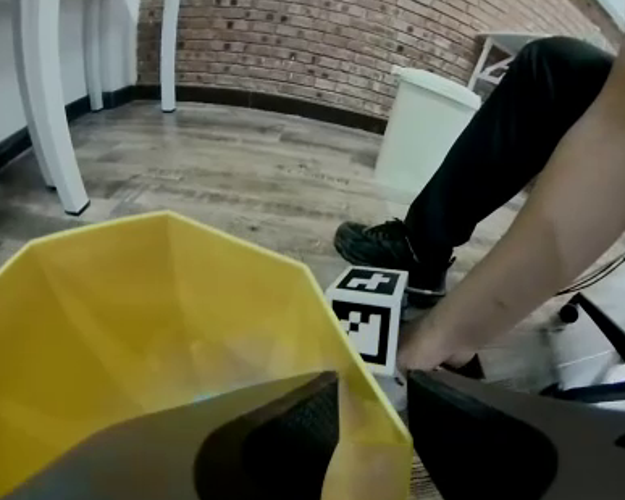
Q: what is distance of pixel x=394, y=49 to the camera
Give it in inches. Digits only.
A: 40.0
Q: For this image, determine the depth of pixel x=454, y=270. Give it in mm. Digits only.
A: 569
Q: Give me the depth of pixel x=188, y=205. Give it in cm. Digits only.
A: 61.6
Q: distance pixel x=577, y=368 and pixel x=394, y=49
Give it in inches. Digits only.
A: 61.3
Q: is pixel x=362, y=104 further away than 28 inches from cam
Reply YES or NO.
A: YES.
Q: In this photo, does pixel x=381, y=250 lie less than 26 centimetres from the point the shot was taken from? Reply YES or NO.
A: NO.
